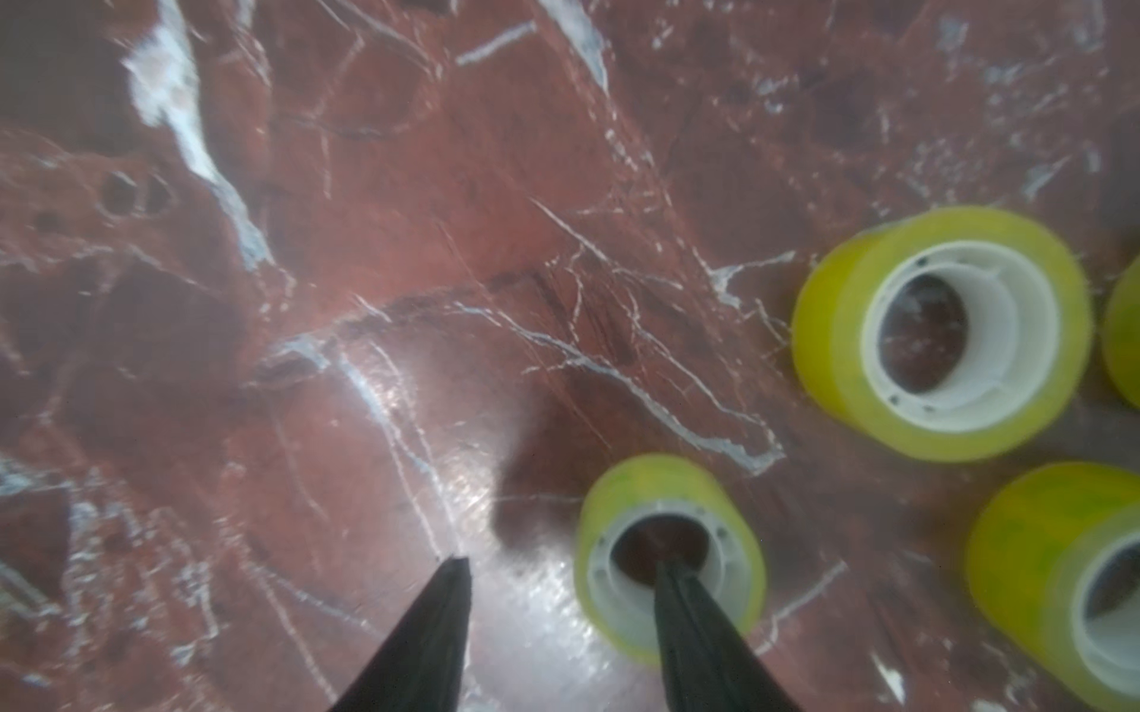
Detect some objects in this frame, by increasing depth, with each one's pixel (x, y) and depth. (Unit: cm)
1. yellow tape roll: [1025, 297]; 8.0 cm
2. yellow tape roll: [636, 490]; 9.5 cm

